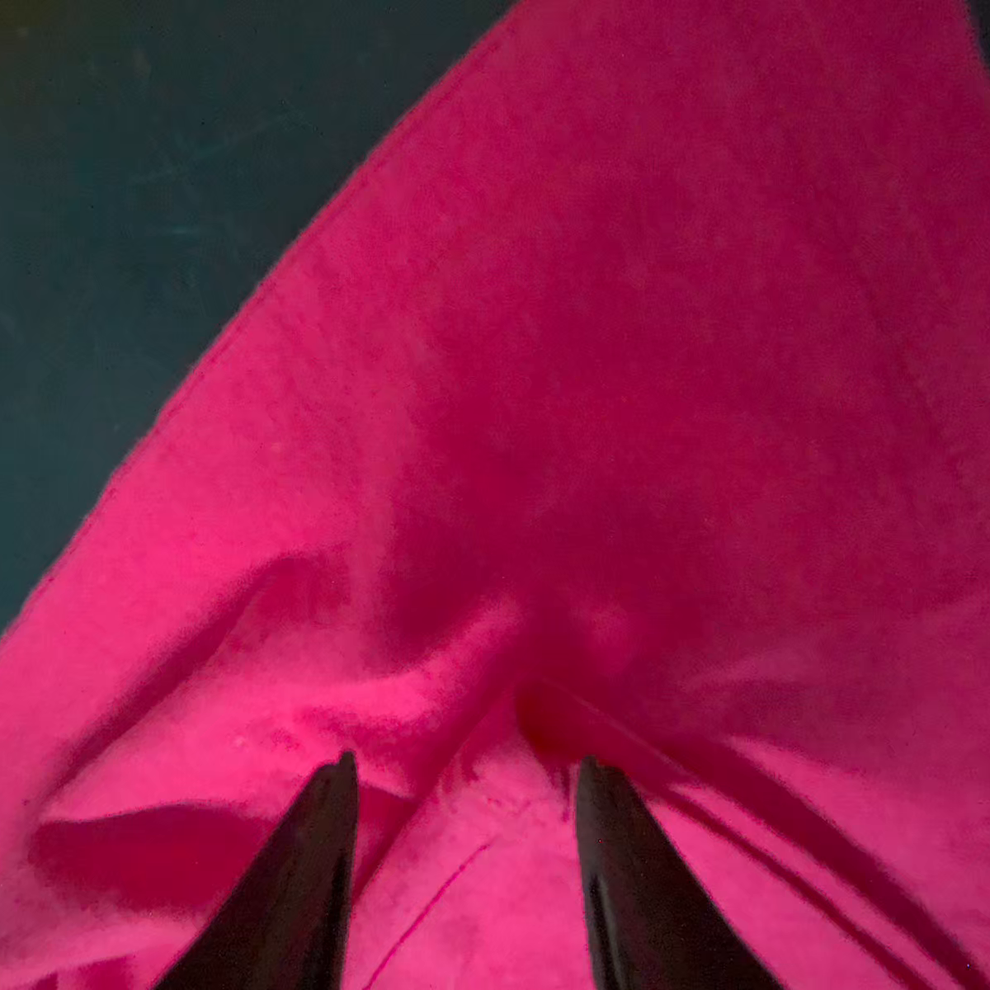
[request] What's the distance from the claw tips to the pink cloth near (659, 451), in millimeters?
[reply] 67mm
